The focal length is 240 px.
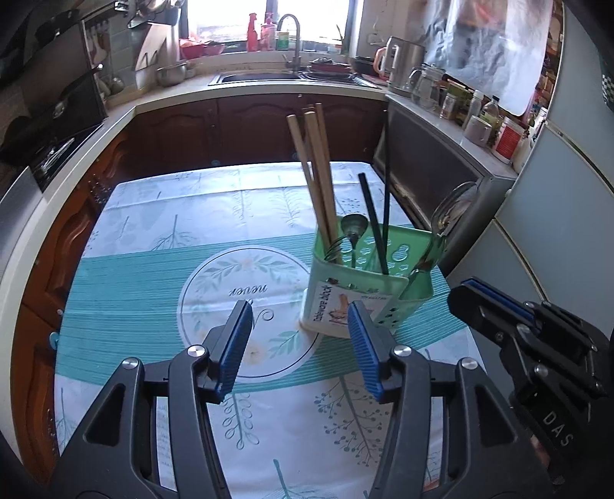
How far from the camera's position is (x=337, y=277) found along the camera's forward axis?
0.580 ft

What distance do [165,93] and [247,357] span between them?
937 millimetres

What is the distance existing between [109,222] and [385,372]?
48.8 centimetres

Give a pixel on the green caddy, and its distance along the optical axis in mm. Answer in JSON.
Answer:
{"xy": [367, 284], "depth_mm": 175}

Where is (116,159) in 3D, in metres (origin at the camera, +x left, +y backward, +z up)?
(0.617, -0.565, 0.274)

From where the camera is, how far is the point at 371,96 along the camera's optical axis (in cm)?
79.9

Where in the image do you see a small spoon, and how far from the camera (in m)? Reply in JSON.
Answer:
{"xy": [354, 226], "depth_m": 0.174}

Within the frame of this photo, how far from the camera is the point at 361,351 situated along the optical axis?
0.09 metres

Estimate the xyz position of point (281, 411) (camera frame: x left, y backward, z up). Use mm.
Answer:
(22, -195, -172)

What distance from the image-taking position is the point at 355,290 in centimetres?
18.4

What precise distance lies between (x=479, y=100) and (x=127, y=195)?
108.1cm

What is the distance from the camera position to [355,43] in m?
0.96

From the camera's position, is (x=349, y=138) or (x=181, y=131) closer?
(x=181, y=131)

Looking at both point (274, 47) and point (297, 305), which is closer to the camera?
point (297, 305)

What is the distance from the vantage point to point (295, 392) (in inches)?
8.26

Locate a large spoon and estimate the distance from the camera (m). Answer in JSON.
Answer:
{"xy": [449, 214], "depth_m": 0.151}

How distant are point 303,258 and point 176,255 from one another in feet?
0.61

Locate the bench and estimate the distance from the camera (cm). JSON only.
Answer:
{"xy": [154, 268], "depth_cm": 29.0}

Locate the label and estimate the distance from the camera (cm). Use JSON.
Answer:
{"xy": [337, 304], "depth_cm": 20.3}

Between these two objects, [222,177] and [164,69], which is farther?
[164,69]

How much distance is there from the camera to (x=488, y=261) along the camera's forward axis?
0.50 m

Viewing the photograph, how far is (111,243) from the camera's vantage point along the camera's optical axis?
1.011ft
